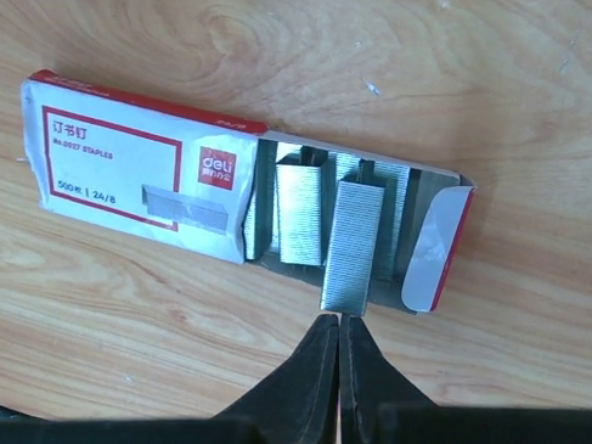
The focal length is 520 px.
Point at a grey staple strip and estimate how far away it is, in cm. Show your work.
Position in the image: (360, 198)
Opposite edges: (342, 312), (361, 183)
Span in pixels = √((361 − 342)² + (312 − 183)²) = 130 px
True span ≈ 3.6 cm
Distance = focal length × true span / span in pixels = 520 × 3.6 / 130 = 14.4 cm
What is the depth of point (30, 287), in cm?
19.0
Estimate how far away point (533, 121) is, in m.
0.127
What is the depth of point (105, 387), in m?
0.204
